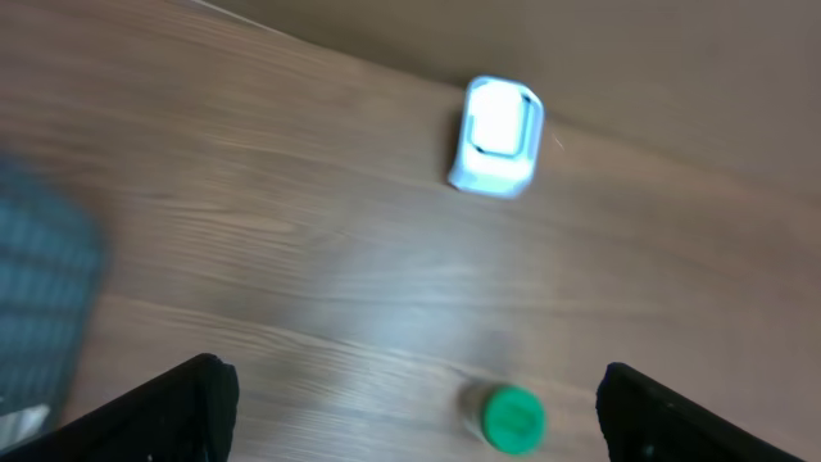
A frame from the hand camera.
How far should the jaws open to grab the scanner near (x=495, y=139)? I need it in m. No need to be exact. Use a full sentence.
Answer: The estimated width of the scanner near (x=495, y=139) is 0.10 m.
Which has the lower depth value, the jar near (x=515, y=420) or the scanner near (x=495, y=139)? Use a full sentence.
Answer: Measured from the camera, the closer of the jar near (x=515, y=420) and the scanner near (x=495, y=139) is the jar.
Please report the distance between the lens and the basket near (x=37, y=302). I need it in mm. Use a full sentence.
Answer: The estimated depth of the basket near (x=37, y=302) from the camera is 330 mm.
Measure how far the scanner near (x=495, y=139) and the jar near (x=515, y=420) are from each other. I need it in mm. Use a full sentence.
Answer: The real-world distance between the scanner near (x=495, y=139) and the jar near (x=515, y=420) is approximately 318 mm.
